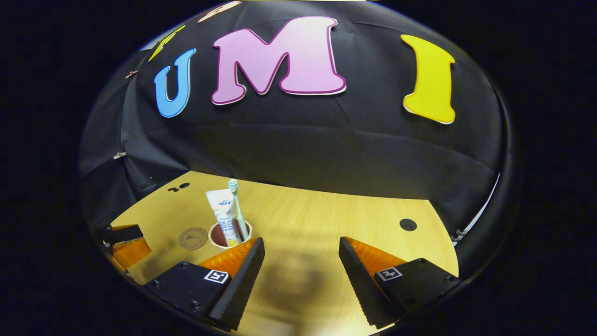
Which lies at the greater depth: point (x=383, y=264) or point (x=247, y=226)?
A) point (x=247, y=226)
B) point (x=383, y=264)
A) point (x=247, y=226)
Which of point (x=308, y=90) and point (x=250, y=173) is at the front, depth-wise?
A) point (x=250, y=173)
B) point (x=308, y=90)
B) point (x=308, y=90)
From this vantage point, how far off is point (x=350, y=68)?
A) 24.0 centimeters
B) 12.3 centimeters
A) 24.0 centimeters
Given point (x=196, y=111) and point (x=335, y=239), return the one farther from the camera.
A) point (x=335, y=239)
B) point (x=196, y=111)
B) point (x=196, y=111)
Say how far point (x=250, y=173) is from point (x=247, y=226).
A) 7.9 centimeters
B) 30.7 centimeters
C) 15.6 centimeters
B) 30.7 centimeters
